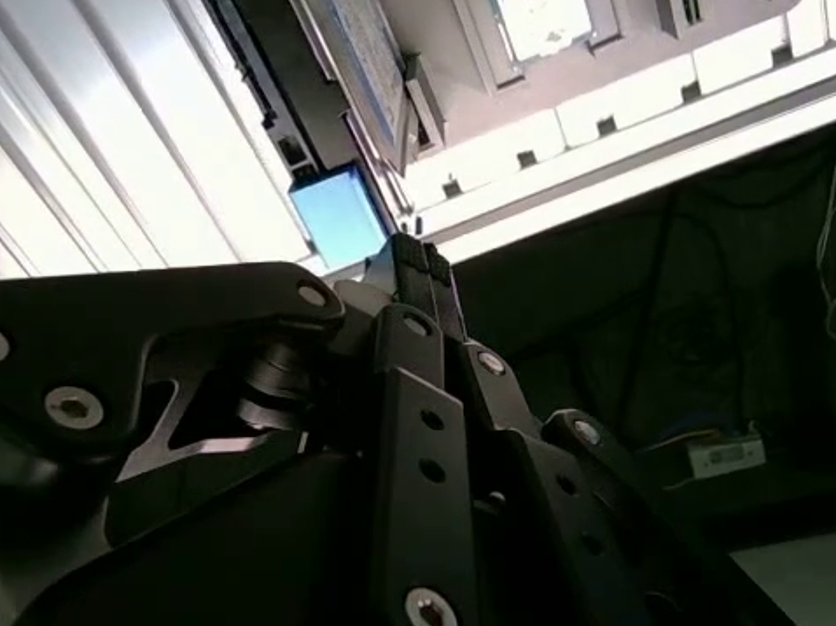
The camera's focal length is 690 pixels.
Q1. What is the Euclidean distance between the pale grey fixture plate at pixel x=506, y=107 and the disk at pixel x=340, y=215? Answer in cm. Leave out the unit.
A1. 16.6

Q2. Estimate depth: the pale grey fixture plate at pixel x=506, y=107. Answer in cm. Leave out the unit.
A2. 32.3

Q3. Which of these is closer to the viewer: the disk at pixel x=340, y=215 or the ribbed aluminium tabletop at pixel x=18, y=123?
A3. disk

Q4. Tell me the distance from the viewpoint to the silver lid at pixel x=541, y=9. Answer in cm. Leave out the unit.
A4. 28.7

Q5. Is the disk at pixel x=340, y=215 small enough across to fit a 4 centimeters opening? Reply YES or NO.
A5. YES.

